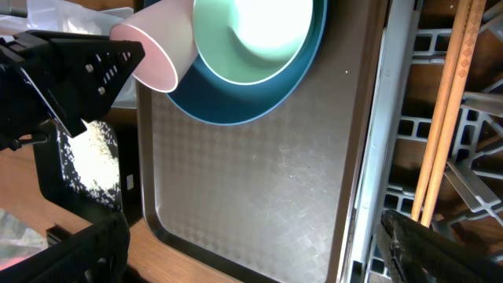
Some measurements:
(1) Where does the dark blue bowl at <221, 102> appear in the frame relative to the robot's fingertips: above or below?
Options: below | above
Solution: above
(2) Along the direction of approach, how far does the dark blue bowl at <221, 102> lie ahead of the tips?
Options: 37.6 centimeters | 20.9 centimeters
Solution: 20.9 centimeters
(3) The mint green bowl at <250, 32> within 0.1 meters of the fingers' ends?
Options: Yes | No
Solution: No
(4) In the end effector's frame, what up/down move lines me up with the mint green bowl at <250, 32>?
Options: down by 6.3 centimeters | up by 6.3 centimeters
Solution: up by 6.3 centimeters
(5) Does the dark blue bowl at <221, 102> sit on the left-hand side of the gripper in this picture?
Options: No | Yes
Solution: Yes
